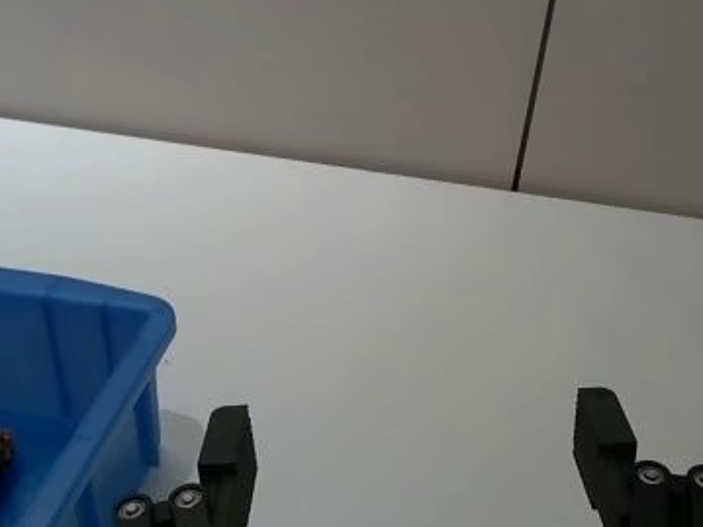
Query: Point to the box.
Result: x=63, y=332
